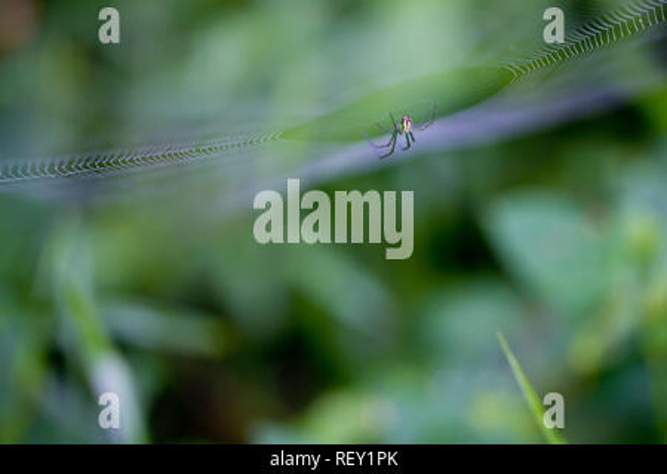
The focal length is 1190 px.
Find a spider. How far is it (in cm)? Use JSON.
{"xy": [402, 131], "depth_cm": 30.6}
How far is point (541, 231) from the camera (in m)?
0.341
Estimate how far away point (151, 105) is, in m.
0.369
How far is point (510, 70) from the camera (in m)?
0.302
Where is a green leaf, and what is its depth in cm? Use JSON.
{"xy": [529, 394], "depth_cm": 25.8}
